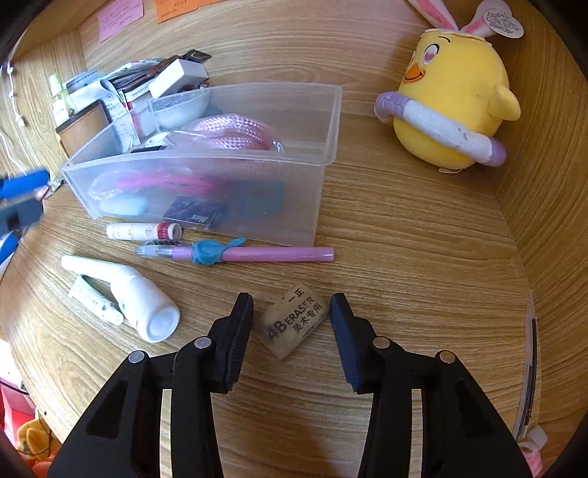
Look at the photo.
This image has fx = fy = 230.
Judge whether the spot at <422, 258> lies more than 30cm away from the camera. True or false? false
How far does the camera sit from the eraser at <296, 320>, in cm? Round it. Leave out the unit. 12
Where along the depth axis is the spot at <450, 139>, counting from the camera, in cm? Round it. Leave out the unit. 14
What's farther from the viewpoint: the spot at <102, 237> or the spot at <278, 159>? spot at <102, 237>
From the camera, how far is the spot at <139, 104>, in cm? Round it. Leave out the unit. 26
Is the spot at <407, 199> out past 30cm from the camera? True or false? false
